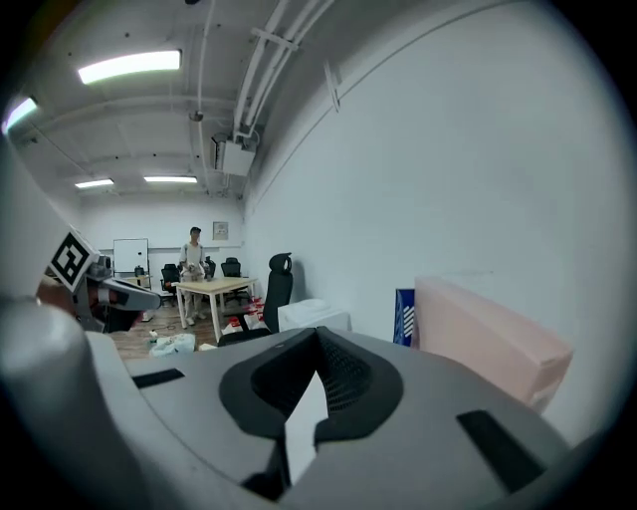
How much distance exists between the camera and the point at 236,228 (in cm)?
451.5

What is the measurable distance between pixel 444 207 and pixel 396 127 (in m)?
0.402

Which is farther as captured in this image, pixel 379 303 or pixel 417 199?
pixel 379 303

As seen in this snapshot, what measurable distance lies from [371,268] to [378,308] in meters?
0.185

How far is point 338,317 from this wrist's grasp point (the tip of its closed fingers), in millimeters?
722

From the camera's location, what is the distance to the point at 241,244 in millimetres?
4611

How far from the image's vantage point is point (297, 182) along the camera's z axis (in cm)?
127.1

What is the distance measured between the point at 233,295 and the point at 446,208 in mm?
4547

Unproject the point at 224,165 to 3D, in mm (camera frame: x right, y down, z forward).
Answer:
(-1784, -1649, 2382)

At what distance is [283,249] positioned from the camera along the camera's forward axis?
1.587 m

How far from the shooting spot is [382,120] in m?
0.535

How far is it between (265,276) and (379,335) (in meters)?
2.047

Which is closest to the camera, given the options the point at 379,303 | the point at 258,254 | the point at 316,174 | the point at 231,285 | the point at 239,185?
the point at 379,303

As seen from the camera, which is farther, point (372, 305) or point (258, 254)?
point (258, 254)

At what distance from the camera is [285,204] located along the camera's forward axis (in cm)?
150.7

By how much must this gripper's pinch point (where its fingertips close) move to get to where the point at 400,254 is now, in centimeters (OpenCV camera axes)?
(33.0, -4.3, 43.7)

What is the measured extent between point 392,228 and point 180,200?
5589 millimetres

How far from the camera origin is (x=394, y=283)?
0.566 metres

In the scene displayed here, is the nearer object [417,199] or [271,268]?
[417,199]

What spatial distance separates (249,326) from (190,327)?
6.803 ft

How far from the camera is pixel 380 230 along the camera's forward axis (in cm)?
61.5

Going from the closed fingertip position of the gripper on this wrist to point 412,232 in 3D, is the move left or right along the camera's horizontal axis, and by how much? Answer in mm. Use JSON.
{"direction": "right", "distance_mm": 356}

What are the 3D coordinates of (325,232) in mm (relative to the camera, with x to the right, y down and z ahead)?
(52, -123, 948)

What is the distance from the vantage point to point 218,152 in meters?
2.037

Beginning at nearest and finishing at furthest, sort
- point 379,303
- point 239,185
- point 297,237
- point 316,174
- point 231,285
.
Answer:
point 379,303, point 316,174, point 297,237, point 231,285, point 239,185

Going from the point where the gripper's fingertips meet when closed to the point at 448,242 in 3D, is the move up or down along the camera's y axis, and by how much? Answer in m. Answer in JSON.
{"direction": "up", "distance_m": 0.083}

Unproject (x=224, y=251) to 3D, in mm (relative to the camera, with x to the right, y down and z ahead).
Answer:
(-2958, -14, 4336)
